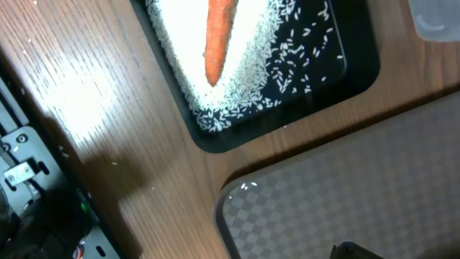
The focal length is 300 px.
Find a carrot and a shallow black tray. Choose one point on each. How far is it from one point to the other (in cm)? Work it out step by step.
Carrot: pixel (224, 15), depth ≈ 27.1 cm
Shallow black tray: pixel (356, 73), depth ≈ 30.0 cm
Difference across the image ≈ 14.3 cm
Depth difference = 30.0 - 27.1 = 2.9 cm
Distance = √(difference across the image² + depth difference²) = √(14.3² + 2.9²) = 14.6 cm
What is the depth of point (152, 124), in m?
0.33
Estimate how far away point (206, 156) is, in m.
0.34
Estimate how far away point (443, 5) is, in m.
0.26
